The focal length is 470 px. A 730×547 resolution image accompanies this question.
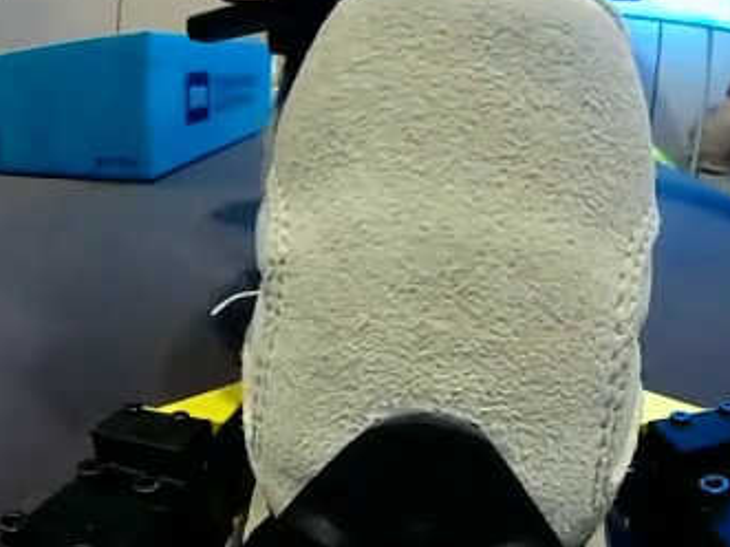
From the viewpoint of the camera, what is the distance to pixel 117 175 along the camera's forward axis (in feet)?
1.329

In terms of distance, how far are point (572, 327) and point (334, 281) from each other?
3.5 centimetres

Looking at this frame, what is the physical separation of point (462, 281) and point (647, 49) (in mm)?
2323

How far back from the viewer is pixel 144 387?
0.157 meters

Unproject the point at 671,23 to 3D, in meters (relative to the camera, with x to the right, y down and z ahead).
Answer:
(1.161, -0.938, 1.309)

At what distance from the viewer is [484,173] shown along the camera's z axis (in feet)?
0.208

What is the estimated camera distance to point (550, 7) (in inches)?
2.38

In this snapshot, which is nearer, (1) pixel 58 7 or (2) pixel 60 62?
(2) pixel 60 62

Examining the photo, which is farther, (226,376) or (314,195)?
(226,376)

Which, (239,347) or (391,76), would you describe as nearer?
(391,76)

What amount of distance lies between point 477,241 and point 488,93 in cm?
2.2

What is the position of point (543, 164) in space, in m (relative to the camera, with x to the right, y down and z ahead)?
(0.025, -0.015, 0.062)

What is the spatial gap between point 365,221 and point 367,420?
2.9 centimetres

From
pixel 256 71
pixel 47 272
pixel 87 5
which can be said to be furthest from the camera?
pixel 87 5

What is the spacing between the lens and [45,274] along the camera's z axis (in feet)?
0.745

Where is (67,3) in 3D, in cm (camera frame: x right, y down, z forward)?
(-152.1, -120.8, 164.7)

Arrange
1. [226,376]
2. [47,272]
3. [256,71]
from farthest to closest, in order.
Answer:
[256,71]
[47,272]
[226,376]

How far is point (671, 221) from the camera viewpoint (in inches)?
13.73

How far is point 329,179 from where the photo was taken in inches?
2.72

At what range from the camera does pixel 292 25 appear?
115 millimetres

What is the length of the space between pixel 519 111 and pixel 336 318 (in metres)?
0.040

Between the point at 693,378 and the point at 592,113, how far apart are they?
0.156 meters

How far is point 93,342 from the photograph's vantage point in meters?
0.177
